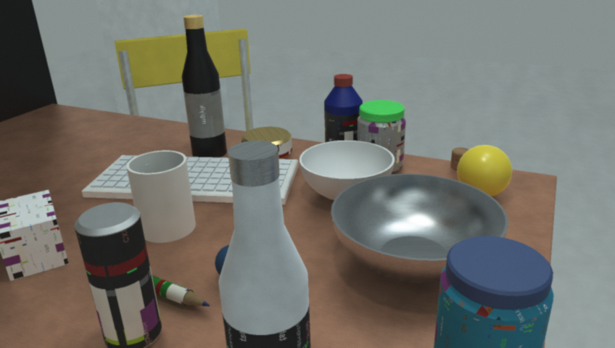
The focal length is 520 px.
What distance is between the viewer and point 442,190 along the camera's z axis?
0.65 meters

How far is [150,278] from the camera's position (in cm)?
47.0

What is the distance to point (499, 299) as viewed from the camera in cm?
34.0

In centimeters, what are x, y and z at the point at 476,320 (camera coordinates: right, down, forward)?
(11.4, 9.9, 35.0)

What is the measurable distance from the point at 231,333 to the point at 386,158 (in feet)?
1.51

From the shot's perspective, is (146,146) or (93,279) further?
(146,146)

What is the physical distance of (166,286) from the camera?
21.27 inches

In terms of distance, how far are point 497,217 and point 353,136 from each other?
311mm

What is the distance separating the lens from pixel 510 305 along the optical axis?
1.115ft

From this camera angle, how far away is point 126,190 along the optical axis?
75.2 cm

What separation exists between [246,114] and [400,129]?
1.11 meters

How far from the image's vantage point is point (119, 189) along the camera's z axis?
2.475 ft

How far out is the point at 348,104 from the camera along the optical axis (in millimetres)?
815

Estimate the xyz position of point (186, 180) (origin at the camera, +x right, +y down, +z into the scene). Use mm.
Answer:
(-150, 9, 642)

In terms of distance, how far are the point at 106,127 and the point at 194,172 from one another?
0.35 metres

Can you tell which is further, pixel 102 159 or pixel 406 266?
pixel 102 159

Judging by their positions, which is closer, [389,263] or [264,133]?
[389,263]

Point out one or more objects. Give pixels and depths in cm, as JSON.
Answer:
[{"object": "bowl", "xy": [413, 222], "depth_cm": 65.2}, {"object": "box", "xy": [30, 235], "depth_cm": 57.7}, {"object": "bottle", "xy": [341, 110], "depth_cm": 81.7}, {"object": "jar", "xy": [384, 127], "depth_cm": 76.5}]
